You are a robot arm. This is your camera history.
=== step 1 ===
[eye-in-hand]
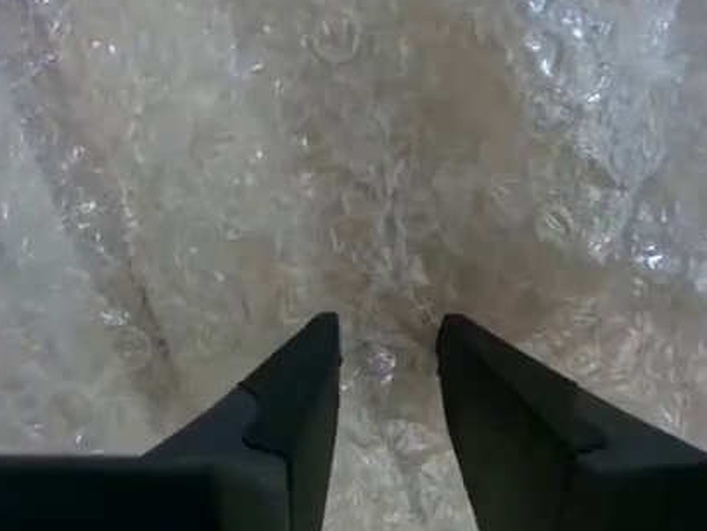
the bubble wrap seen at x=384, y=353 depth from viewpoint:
4.0 inches.
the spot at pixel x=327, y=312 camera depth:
4.0 inches.
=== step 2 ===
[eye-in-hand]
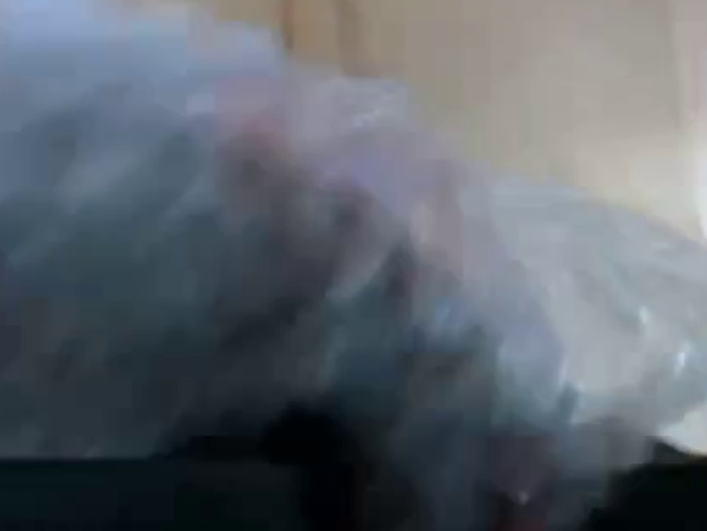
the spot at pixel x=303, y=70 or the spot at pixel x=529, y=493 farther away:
The spot at pixel x=303, y=70.
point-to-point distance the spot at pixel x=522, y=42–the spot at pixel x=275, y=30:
2.4 inches.
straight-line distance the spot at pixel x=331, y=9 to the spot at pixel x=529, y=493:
4.5 inches.
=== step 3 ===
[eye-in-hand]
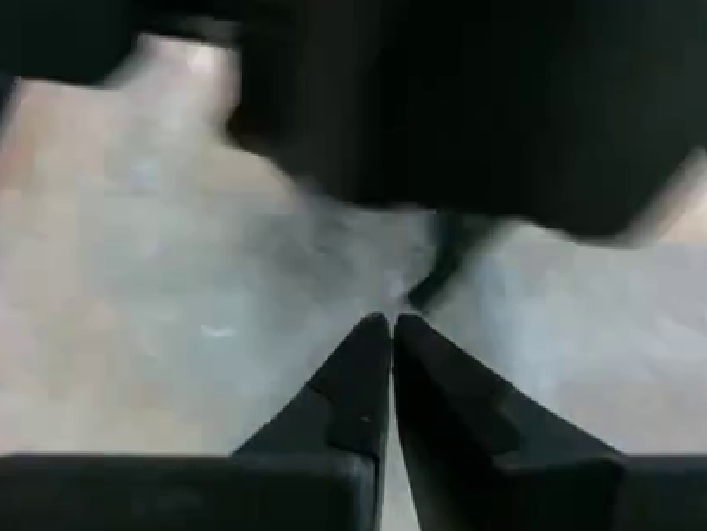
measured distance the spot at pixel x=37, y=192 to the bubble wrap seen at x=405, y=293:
6.9 inches.
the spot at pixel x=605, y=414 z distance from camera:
10.1 inches.
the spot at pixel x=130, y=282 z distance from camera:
9.8 inches.
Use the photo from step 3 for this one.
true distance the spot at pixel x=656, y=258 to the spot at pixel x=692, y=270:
0.8 inches.
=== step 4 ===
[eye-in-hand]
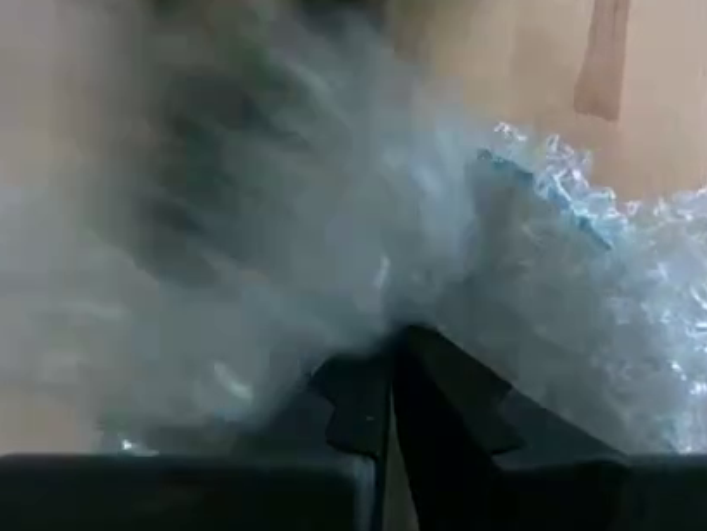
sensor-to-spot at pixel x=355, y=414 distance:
2.6 inches.
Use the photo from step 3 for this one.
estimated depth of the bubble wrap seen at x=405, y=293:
10.2 inches.
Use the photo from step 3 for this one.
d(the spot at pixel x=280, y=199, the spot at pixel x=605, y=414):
7.1 inches.
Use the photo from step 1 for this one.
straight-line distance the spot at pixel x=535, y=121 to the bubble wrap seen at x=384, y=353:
1.9 inches.
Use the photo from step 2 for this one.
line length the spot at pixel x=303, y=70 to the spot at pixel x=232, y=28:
0.7 inches.
